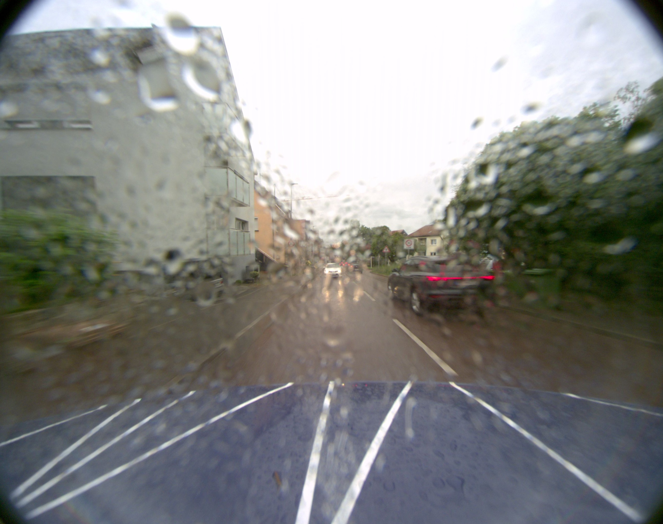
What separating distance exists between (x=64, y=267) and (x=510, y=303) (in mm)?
7651

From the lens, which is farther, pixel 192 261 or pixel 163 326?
pixel 192 261

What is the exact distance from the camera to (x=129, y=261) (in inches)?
287

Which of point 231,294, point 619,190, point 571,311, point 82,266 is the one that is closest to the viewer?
point 82,266

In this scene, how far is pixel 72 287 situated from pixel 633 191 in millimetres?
10183

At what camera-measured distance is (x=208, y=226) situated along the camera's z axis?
11.4 meters

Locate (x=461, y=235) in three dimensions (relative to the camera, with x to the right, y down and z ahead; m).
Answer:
(5.74, -1.30, 10.36)

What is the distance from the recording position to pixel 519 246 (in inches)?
396

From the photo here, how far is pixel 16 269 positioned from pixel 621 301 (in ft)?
50.0

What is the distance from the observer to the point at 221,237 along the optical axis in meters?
10.6

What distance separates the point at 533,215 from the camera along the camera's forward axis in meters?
6.71

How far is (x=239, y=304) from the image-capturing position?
29.8ft

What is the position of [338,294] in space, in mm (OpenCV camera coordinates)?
(289, 1505, 11691)

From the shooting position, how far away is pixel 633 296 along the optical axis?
8021 mm

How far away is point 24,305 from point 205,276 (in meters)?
8.71

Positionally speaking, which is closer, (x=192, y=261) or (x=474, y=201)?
(x=474, y=201)

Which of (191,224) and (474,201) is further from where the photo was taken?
(191,224)

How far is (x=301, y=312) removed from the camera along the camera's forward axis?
7.75 metres

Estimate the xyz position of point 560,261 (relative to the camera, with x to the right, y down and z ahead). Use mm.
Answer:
(10350, -129, 10565)

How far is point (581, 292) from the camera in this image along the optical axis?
34.1 feet

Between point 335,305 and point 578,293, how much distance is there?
10872 mm

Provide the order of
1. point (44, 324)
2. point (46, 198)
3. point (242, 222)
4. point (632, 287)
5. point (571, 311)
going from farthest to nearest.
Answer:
1. point (242, 222)
2. point (632, 287)
3. point (46, 198)
4. point (571, 311)
5. point (44, 324)

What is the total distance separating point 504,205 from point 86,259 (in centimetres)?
971
